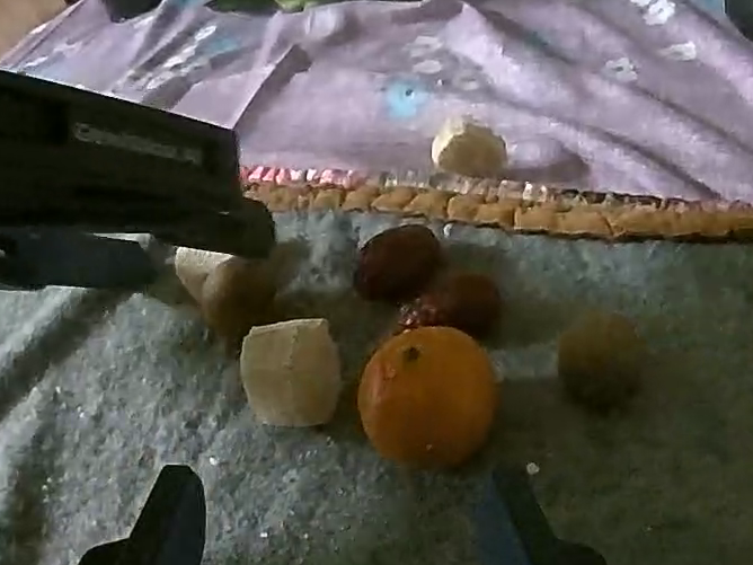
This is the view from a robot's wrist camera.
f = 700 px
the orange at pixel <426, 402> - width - 3.3 centimeters
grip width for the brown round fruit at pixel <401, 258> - 2.6 centimeters
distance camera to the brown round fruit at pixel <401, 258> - 21.1 centimeters
